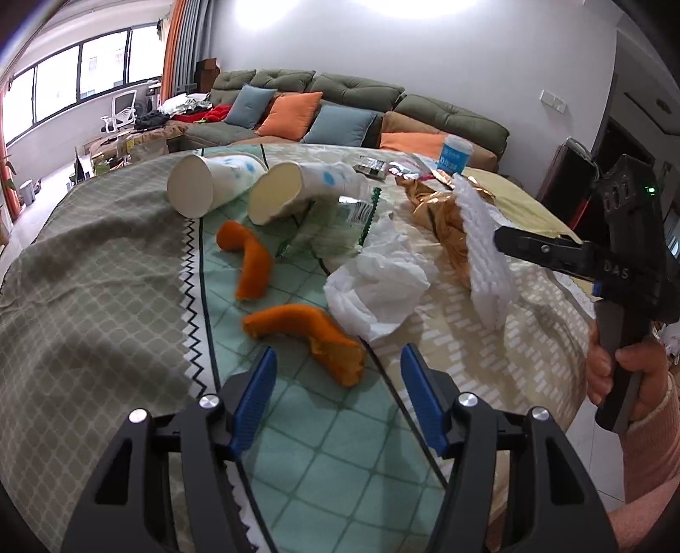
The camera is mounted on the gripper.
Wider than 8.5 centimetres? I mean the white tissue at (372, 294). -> no
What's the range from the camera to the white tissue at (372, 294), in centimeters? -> 14 centimetres
